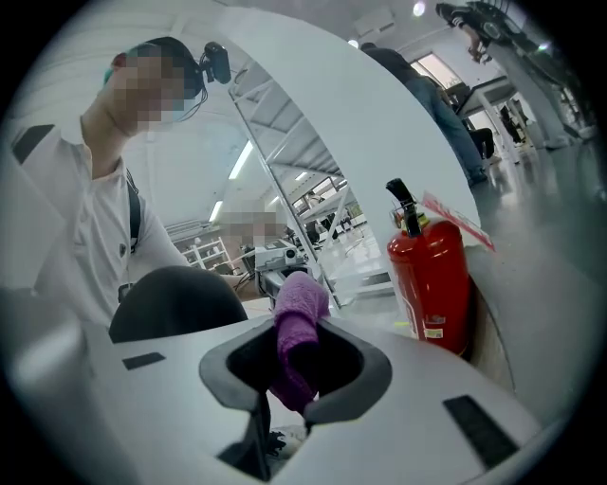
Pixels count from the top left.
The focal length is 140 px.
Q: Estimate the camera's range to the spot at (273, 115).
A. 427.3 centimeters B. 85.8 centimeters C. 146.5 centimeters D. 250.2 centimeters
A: B. 85.8 centimeters
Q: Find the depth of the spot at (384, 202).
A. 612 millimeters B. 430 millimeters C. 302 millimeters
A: C. 302 millimeters
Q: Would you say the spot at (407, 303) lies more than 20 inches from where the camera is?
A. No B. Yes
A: A. No
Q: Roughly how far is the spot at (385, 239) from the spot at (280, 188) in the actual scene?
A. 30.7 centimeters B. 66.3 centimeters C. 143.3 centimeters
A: B. 66.3 centimeters
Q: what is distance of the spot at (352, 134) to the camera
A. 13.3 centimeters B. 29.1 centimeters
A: B. 29.1 centimeters
